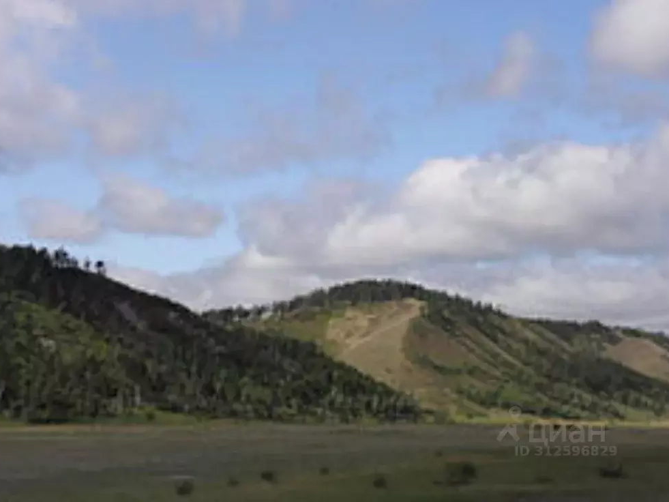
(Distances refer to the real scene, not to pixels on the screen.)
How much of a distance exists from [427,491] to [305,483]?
8.14 m

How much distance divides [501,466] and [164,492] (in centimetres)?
2353

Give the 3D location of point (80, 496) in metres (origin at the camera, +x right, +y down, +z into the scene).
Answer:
(-11.38, 11.00, 49.80)

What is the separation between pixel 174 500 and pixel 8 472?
92.6ft

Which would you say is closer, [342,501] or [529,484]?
[342,501]

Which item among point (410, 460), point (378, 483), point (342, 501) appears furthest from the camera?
point (410, 460)

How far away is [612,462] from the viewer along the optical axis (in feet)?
230

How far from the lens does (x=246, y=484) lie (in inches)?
2160

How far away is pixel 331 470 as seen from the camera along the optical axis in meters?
68.1

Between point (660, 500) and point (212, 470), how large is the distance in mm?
32069

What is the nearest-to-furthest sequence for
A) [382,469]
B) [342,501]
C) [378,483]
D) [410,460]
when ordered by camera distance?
[342,501] < [378,483] < [382,469] < [410,460]

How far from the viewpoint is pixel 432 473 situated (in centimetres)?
6035

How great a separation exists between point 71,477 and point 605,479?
30111mm

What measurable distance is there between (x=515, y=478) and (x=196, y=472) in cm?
2097

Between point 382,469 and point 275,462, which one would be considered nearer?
point 382,469

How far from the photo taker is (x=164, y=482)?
58.0 metres

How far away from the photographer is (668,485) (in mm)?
54050

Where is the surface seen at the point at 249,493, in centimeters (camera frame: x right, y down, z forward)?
(-376, 1070, 4895)

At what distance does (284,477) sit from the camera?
198 ft

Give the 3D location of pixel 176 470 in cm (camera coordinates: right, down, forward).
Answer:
(-1003, 1396, 7067)

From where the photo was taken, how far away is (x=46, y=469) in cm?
7353

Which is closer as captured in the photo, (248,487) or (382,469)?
(248,487)

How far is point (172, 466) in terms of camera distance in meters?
74.7
